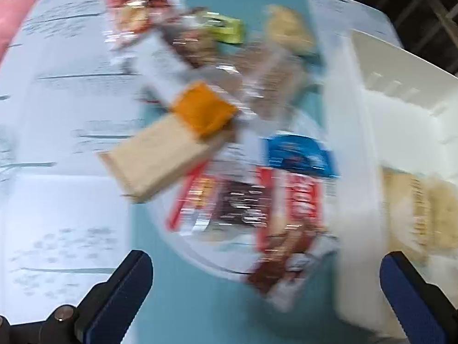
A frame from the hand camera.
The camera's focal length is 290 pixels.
1. Suppose the red packet at pixel <293, 217> gets towed away from the tan wafer bar. Which side of the red packet at pixel <293, 217> is at the front, left or right?
right
2. Is it false that the tan wafer bar sits left of the photo's centre?
no
3. If we cropped this photo down to only its left half, would the part of the blue-and-white cloth at pixel <57, 185> still be in it?
yes
4. Compared with the spot now at the image centre, does the blue-and-white cloth at pixel <57, 185> slip out of the picture earlier or later when the camera turns right?
earlier
5. A point further along the ray from the red packet at pixel <293, 217> past the orange packet at pixel <203, 107> lies on which side of the orange packet at pixel <203, 107>, right or left?
left
6. If rows were numbered upward starting from the bottom edge, which of the orange packet at pixel <203, 107> or the red packet at pixel <293, 217> would be in a lower-numbered row?
the red packet
